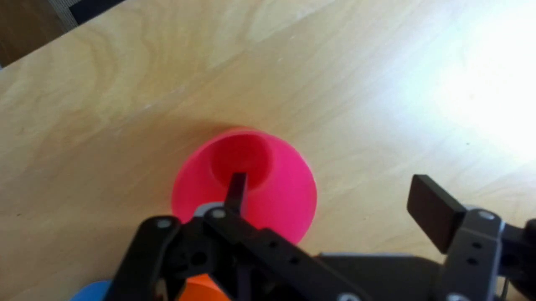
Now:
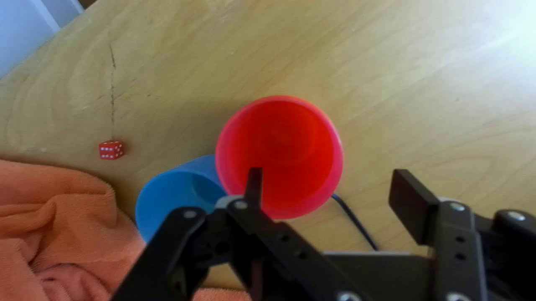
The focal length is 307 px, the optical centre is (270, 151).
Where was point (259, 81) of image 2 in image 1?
[161, 200]
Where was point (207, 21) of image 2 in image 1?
[97, 135]
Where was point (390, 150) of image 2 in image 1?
hidden
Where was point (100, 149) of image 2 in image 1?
out of view
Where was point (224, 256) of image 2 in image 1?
on the gripper
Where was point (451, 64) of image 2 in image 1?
[356, 187]
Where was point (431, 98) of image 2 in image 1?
[338, 217]
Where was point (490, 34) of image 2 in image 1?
[390, 162]
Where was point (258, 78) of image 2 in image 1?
[160, 197]
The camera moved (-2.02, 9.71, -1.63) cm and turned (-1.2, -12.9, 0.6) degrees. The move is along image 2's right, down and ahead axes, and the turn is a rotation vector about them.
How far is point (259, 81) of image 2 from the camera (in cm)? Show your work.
Match in image 1: (161, 200)
Lens distortion: small
With the camera's turn undone = (161, 200) rotated by (1.2, 12.9, -0.6) degrees = (235, 192)
Disparity in y = 192 - 81 = 111 px
Pixels from centre = 192 - 151 = 41 px
Depth = (focal length · move down - pixels from centre · move ahead) / disparity = (307 · 9.71 - 41 · (-1.63)) / 111 = (2980.97 - (-66.83)) / 111 = 3047.8 / 111 = 27.5 cm
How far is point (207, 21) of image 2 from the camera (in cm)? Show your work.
Match in image 1: (97, 135)
Lens distortion: small
With the camera's turn undone = (97, 135) rotated by (1.2, 12.9, -0.6) degrees = (179, 132)
Disparity in y = 132 - 21 = 111 px
Pixels from centre = 132 - 151 = -19 px
Depth = (focal length · move down - pixels from centre · move ahead) / disparity = (307 · 9.71 - (-19) · (-1.63)) / 111 = (2980.97 - 30.97) / 111 = 2950 / 111 = 26.6 cm
